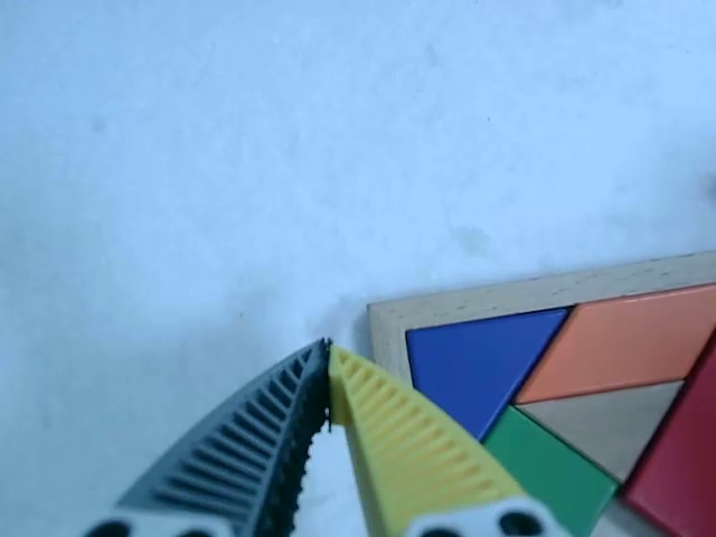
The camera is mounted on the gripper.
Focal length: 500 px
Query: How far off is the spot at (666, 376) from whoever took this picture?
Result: roughly 142 mm
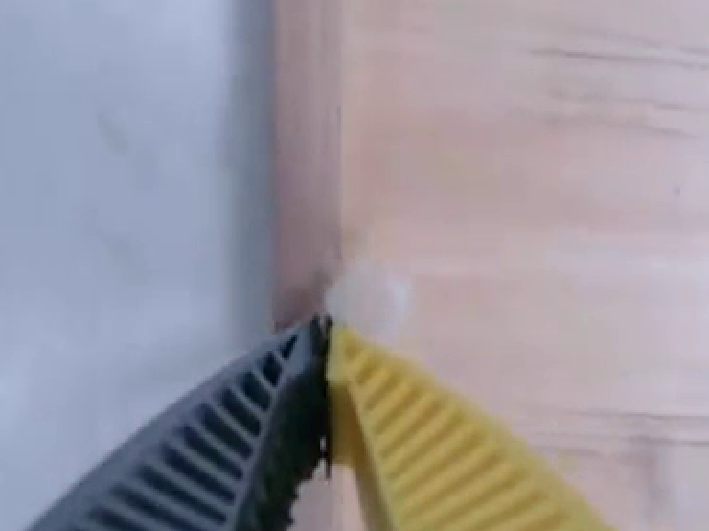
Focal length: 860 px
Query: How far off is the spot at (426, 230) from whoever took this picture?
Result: roughly 129 mm
